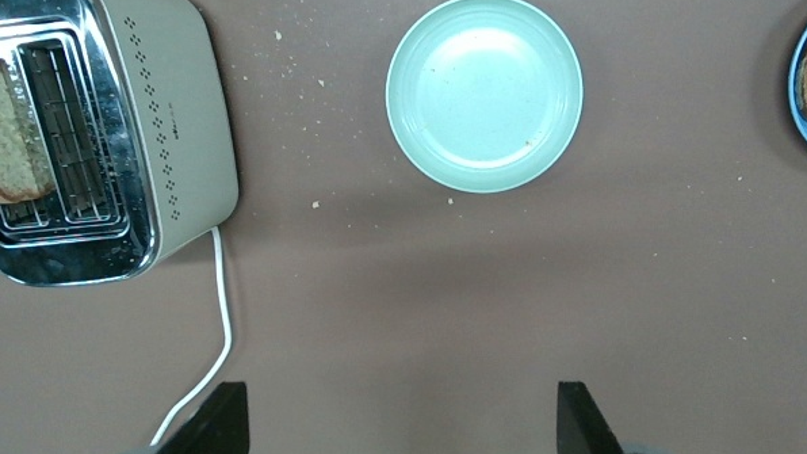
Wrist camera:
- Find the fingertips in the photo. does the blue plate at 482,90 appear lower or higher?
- higher
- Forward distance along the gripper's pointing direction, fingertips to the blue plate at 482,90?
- 39.4 centimeters
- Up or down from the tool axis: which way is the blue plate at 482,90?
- up
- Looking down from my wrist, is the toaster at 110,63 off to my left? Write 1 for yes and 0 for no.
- 1
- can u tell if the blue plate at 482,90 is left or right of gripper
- right
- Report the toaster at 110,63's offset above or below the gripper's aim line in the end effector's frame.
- 13.9 centimeters up
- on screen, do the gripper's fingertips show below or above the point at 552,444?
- above
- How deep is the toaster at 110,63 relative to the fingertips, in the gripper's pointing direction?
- 23.2 centimeters
